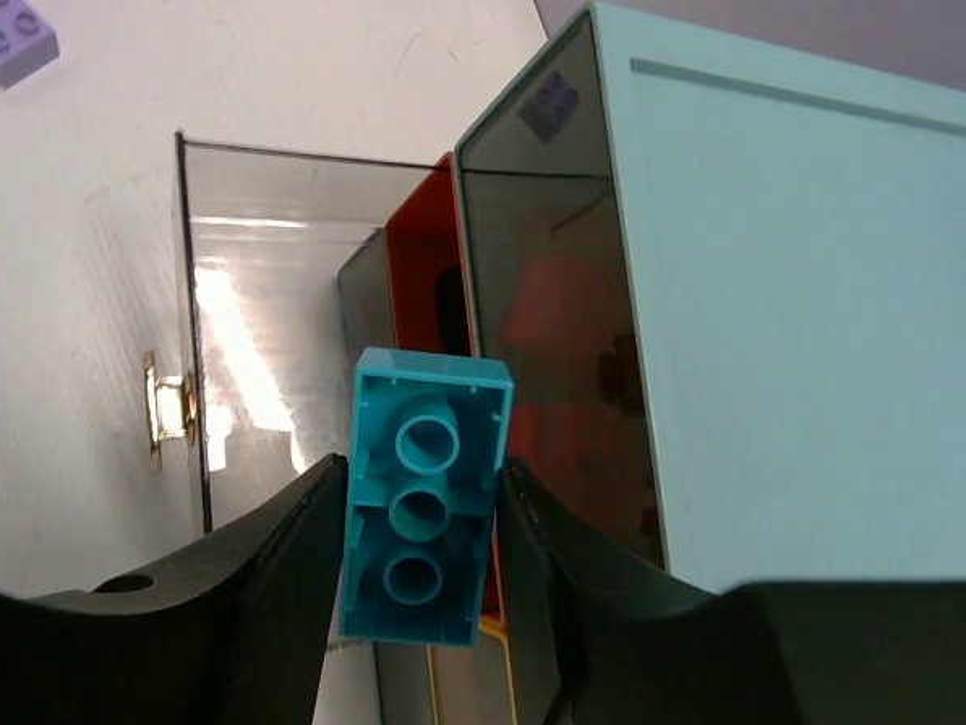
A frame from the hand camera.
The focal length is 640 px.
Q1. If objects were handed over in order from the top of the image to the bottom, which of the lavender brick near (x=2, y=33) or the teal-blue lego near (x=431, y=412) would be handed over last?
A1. The teal-blue lego

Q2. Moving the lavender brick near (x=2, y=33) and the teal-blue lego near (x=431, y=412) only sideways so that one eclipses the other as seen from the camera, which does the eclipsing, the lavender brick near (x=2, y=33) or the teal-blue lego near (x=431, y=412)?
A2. The teal-blue lego

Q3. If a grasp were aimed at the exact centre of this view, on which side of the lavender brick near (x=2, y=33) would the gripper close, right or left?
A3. Right

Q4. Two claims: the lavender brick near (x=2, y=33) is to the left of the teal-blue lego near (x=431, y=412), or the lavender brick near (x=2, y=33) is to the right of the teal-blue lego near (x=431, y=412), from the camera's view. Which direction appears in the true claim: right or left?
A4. Left

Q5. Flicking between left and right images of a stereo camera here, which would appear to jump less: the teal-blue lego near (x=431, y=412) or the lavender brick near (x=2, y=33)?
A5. The lavender brick

